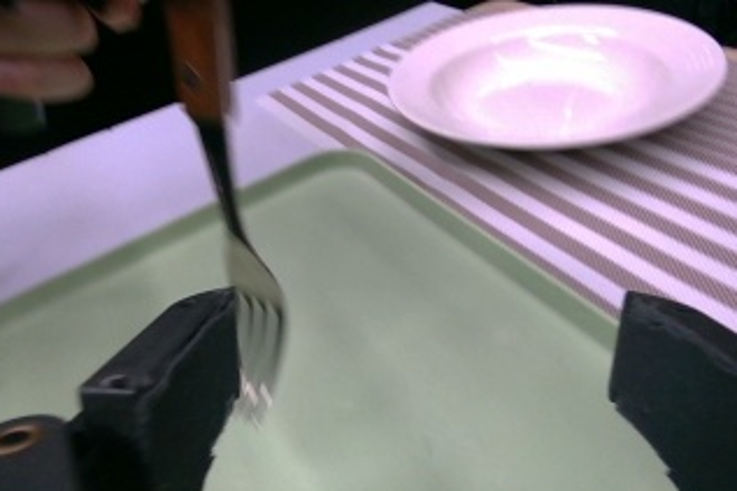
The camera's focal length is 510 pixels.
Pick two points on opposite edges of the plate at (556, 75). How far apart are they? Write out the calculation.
Real size: about 20.4 cm
Edges: (391, 76), (724, 76)
Size in pixels = 724 - 391 = 333 px
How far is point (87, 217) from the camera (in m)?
0.36
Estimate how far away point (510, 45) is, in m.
0.39
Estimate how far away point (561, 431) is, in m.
0.19
